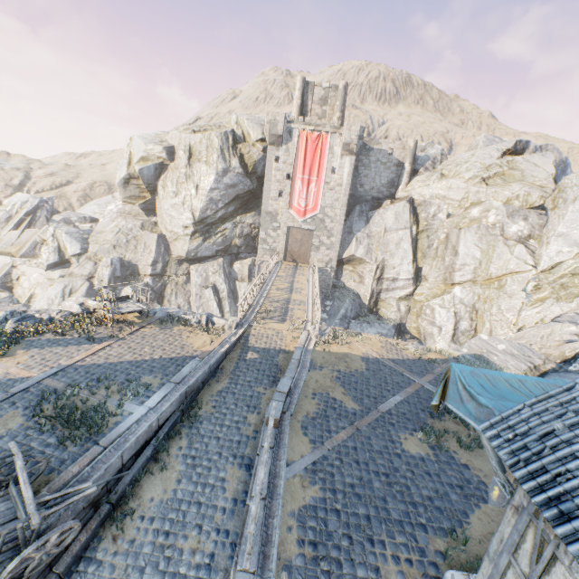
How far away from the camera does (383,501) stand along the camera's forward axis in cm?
716

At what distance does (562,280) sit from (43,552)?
28.3m

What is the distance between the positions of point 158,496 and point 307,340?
8888 millimetres

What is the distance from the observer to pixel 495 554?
16.2ft

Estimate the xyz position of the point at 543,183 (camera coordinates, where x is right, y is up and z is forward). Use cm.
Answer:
(2239, 938, 2555)

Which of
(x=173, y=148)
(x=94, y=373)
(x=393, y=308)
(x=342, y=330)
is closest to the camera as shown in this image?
(x=94, y=373)

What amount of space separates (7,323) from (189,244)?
20.8 metres

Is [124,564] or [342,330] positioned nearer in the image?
[124,564]

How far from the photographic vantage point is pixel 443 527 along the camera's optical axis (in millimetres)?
6734

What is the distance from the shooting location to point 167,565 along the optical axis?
6805mm

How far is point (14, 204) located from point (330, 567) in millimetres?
48335

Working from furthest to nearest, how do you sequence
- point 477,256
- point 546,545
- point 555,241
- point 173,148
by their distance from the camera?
point 173,148 > point 477,256 > point 555,241 > point 546,545

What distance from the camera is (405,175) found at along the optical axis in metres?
31.9

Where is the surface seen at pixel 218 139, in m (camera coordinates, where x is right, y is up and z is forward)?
(-7.67, 16.16, 31.25)

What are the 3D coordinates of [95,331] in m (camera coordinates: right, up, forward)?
(-8.66, -1.88, 12.91)

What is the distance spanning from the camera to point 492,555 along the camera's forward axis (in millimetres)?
5000

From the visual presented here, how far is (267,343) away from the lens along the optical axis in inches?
575

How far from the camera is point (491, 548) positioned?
5.04 m

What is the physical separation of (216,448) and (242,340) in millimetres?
5742

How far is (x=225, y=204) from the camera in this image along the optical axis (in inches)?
1268

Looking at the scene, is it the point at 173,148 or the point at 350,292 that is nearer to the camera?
the point at 350,292

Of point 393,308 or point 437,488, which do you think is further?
point 393,308

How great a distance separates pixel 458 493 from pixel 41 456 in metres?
10.0
